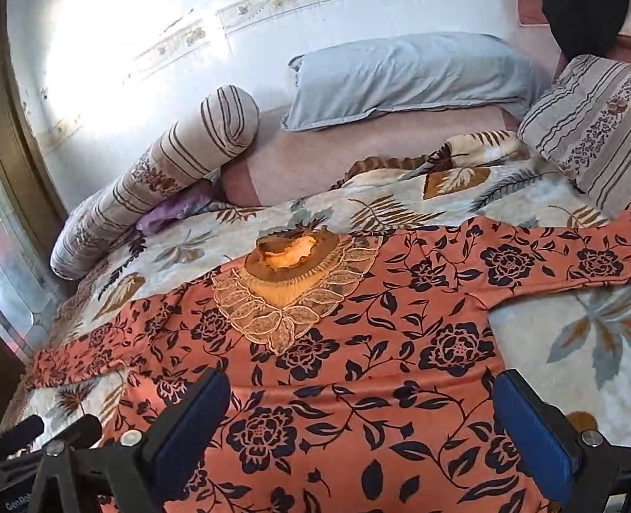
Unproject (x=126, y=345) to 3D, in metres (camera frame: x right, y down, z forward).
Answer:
(-0.322, 0.141, 0.450)

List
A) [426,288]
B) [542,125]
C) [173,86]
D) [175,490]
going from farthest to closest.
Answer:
1. [173,86]
2. [542,125]
3. [426,288]
4. [175,490]

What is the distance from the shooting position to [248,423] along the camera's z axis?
285mm

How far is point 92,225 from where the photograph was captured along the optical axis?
0.66m

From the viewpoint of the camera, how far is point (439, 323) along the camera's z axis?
0.31 m

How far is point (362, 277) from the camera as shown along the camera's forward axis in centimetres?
42.0

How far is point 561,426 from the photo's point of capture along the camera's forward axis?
0.06m

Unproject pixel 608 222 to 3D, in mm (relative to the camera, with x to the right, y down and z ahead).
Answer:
(466, -64, 349)

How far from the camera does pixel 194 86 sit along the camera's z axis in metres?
0.88

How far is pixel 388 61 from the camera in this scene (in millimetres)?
565

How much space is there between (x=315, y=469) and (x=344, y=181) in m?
0.60

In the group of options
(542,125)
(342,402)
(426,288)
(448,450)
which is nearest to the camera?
(448,450)

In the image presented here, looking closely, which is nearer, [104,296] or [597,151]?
[597,151]

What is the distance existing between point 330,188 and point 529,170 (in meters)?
0.45

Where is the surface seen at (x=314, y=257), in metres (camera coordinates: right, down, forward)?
(-0.001, 0.002, 0.486)

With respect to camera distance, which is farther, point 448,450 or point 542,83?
point 542,83

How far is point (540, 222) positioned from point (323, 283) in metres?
0.35

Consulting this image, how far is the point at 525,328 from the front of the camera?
0.940ft

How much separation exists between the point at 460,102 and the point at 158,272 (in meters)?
0.76

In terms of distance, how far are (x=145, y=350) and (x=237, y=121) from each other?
0.47 metres

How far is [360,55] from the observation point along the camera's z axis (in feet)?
2.00

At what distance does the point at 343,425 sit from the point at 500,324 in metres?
0.20

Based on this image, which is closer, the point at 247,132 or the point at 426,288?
the point at 426,288
